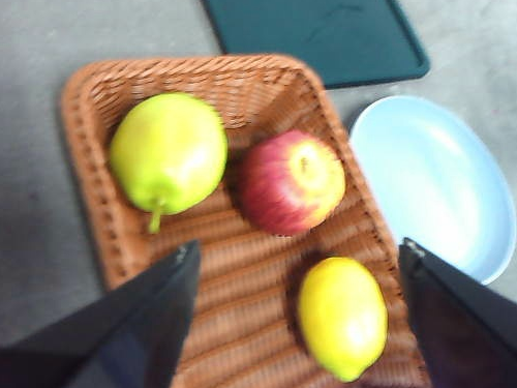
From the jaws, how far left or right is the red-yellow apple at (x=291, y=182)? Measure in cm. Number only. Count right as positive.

-0.6

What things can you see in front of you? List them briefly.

Basket, three fruits, light blue plate, dark tray-like item

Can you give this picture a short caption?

Fruit in a woven basket

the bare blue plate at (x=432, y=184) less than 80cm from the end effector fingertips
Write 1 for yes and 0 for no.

1

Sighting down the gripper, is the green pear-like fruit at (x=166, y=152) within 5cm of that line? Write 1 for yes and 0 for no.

0

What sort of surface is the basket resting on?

A plain grey surface

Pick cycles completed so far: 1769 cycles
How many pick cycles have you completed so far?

I have completed 1769 pick cycles so far.

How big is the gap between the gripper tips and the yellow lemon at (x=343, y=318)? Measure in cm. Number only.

18.4

